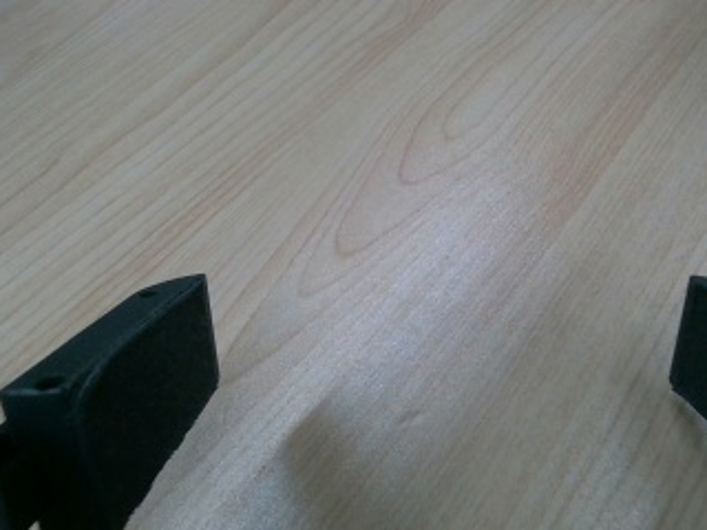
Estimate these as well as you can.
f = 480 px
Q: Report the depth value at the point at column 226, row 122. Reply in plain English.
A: The point at column 226, row 122 is at a depth of 180 mm.
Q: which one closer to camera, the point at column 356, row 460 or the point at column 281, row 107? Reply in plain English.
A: From the camera's viewpoint, the closer of the point at column 356, row 460 and the point at column 281, row 107 is the point at column 356, row 460.
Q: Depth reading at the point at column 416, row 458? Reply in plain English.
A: Seen from the camera, the point at column 416, row 458 lies at a depth of 100 mm.
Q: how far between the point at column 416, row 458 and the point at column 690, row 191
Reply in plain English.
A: Straight-line distance, the point at column 416, row 458 to the point at column 690, row 191: 95 mm.
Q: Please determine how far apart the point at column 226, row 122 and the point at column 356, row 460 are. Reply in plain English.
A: Taking depth into account, the point at column 226, row 122 and the point at column 356, row 460 are 131 mm apart.
